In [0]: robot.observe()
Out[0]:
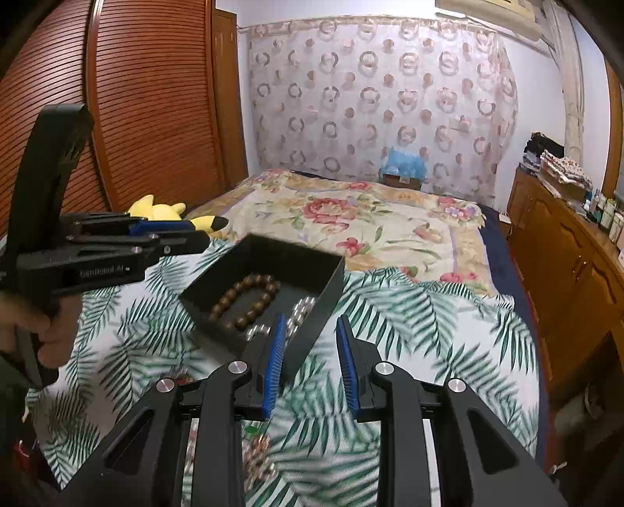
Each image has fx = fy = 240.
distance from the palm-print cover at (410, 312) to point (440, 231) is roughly 843 mm
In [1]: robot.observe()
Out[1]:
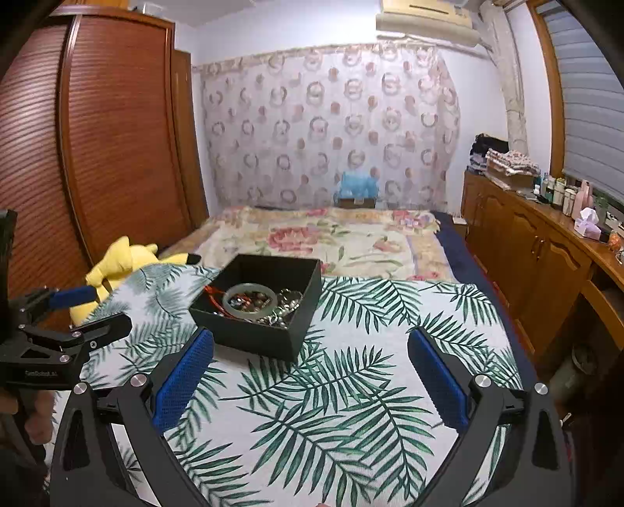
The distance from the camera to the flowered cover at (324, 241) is 1130 mm.
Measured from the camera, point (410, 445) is 152 mm away.
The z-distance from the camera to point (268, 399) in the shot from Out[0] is 67 mm.
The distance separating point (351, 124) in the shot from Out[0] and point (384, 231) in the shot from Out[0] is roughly 1277 mm.
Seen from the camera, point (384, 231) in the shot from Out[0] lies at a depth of 942 mm.
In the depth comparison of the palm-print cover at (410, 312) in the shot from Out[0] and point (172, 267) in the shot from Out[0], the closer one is the palm-print cover at (410, 312) in the shot from Out[0].
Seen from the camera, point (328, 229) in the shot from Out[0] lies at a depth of 953 mm.
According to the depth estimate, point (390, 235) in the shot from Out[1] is 1152 mm from the camera.
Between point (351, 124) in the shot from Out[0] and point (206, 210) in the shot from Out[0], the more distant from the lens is point (351, 124) in the shot from Out[0].
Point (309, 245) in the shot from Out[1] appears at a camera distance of 1114 mm.
